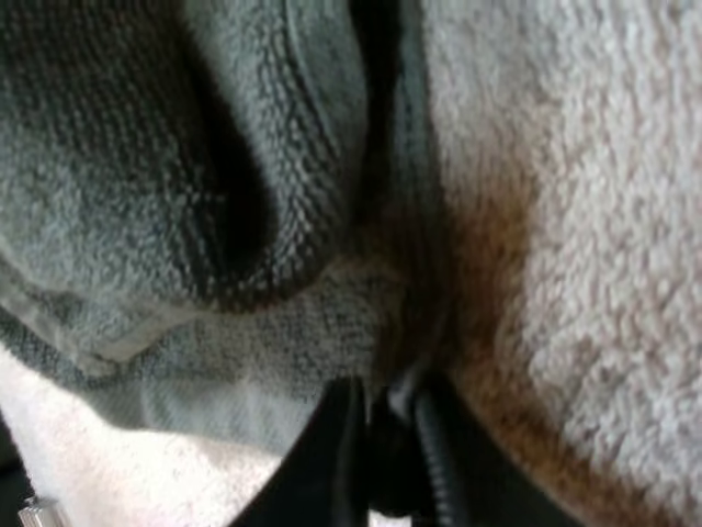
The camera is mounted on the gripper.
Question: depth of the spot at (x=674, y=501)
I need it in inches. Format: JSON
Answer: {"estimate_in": 3.8}

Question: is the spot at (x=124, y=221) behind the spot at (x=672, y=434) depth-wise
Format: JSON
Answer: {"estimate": true}

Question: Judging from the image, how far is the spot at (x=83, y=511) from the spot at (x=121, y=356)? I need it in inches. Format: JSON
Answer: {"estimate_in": 9.1}

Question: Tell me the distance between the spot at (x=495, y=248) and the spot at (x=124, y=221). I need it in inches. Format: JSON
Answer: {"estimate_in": 2.6}

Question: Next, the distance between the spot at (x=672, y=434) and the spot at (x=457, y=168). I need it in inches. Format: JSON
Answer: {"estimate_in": 2.0}

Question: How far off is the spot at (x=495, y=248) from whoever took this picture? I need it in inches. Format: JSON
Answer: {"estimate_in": 4.2}

